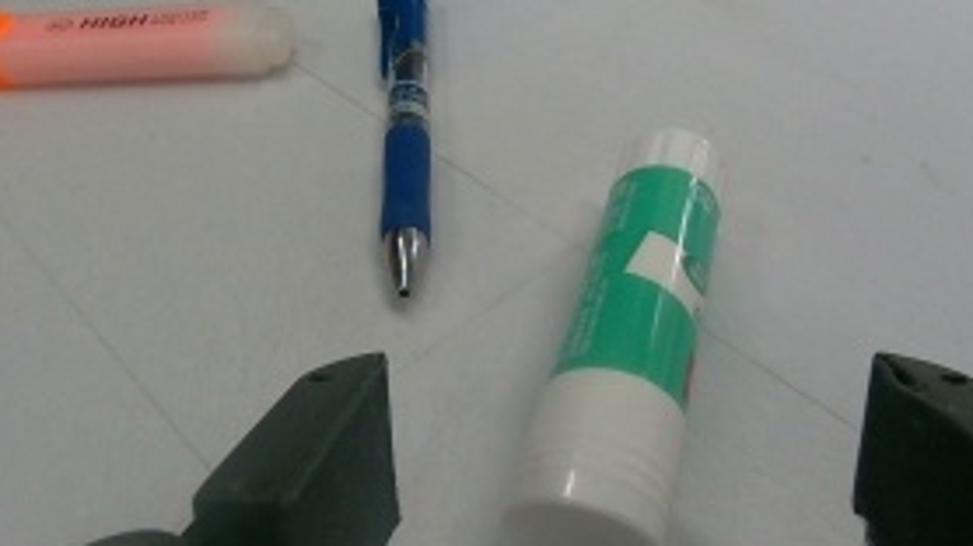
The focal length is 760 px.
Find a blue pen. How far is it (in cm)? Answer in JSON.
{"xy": [404, 1], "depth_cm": 23.4}
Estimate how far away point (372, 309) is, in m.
0.166
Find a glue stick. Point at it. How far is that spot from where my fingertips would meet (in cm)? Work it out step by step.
Where the fingertips would meet: pixel (618, 421), depth ~ 11.2 cm
Glue stick: pixel (600, 467), depth ~ 11.3 cm
Forward = object depth - fingertip depth = 11.3 - 11.2 = 0.1 cm
Right of the fingertips ~ -0.3 cm
Down from the fingertips ~ 0.7 cm
Distance = sqrt(forward**2 + right**2 + down**2) = sqrt(0.1**2 + (-0.3)**2 + 0.7**2) = 0.8 cm
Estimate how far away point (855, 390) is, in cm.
15.4
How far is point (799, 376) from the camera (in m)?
0.156
